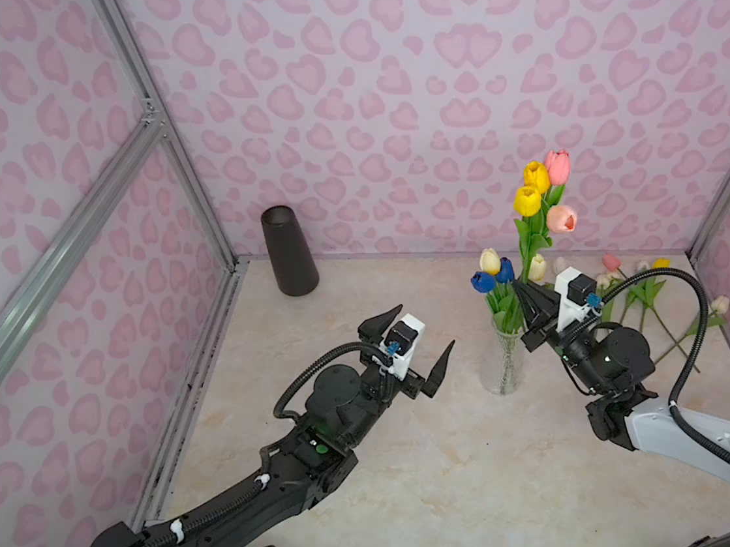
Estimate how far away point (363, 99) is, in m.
0.960
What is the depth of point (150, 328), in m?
0.956
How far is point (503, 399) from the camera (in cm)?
98.0
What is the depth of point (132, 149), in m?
0.854
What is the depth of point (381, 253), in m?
1.254
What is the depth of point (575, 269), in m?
0.670
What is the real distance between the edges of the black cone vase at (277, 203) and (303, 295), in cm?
22.6
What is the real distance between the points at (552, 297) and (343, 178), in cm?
58.8
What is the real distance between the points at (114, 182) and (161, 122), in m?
0.204
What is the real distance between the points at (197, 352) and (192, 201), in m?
0.337
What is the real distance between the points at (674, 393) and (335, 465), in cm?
44.1
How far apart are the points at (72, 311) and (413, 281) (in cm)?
66.0
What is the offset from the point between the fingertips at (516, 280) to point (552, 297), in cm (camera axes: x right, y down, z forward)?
4.7, 2.8, -4.0
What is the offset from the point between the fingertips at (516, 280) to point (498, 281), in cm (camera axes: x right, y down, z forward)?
-1.9, 0.1, 6.6
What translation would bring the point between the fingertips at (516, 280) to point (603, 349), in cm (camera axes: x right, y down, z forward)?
9.3, 9.5, -12.8
